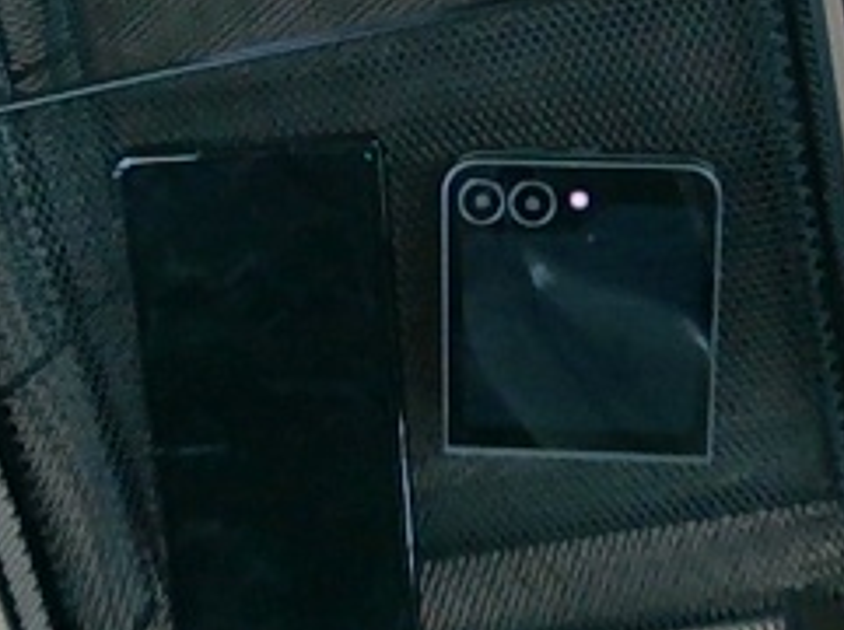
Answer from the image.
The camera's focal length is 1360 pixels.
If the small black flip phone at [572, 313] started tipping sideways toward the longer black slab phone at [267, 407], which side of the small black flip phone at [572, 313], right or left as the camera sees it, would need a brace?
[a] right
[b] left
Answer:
b
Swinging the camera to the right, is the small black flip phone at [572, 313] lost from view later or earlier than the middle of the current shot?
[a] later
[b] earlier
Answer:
a
